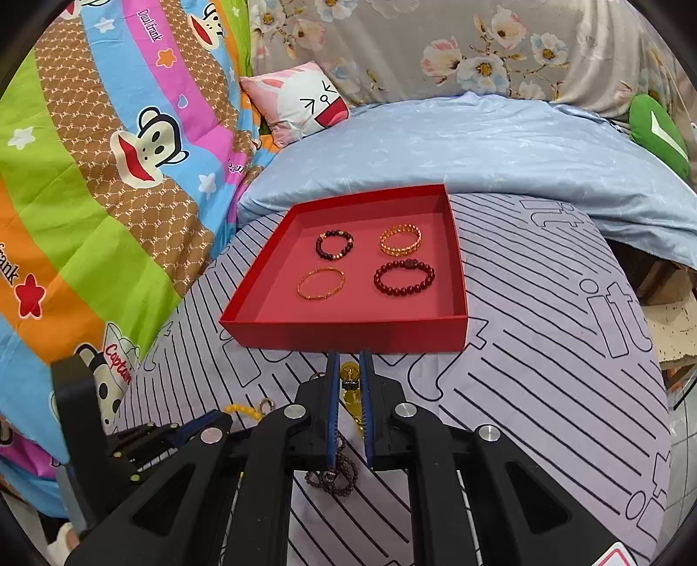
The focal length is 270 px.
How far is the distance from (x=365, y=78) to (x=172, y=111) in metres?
0.817

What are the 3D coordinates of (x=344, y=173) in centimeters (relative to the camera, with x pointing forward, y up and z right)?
(48.9, 23.1, -1.0)

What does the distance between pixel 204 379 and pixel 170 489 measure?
0.903 feet

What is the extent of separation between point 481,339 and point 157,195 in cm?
56.3

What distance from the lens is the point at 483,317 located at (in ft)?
0.773

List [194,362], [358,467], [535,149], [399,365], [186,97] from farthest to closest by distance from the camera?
1. [186,97]
2. [535,149]
3. [194,362]
4. [399,365]
5. [358,467]

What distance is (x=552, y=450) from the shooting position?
13.3cm

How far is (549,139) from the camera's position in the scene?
0.448 m

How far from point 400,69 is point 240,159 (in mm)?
769

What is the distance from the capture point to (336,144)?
668mm

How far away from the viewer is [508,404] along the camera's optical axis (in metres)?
0.173

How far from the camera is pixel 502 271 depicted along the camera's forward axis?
0.265m

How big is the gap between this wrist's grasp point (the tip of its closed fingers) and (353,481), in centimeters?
11.3

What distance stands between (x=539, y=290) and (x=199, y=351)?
1.349ft

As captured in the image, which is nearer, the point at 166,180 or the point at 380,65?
the point at 166,180

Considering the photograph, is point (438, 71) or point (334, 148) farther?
point (438, 71)

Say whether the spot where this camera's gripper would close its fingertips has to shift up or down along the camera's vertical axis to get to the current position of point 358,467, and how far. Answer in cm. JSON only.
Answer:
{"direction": "down", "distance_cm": 9.8}

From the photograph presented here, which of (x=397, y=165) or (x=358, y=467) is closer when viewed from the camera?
(x=358, y=467)

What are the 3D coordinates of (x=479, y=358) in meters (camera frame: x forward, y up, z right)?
(0.209, -0.057, 0.112)

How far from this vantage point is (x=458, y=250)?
0.773 ft

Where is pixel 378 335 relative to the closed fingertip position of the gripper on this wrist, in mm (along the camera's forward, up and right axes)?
(89, 2, 22)

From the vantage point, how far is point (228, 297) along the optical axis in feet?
1.224

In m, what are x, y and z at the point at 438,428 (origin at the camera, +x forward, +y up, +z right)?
(0.064, -0.037, 0.024)

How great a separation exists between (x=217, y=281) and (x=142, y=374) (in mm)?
202

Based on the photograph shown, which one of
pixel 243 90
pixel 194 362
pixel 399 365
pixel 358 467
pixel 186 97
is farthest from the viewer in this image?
pixel 243 90

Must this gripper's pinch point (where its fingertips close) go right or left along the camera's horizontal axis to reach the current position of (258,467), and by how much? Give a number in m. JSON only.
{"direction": "left", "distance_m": 0.023}

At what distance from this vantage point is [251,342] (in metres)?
0.278
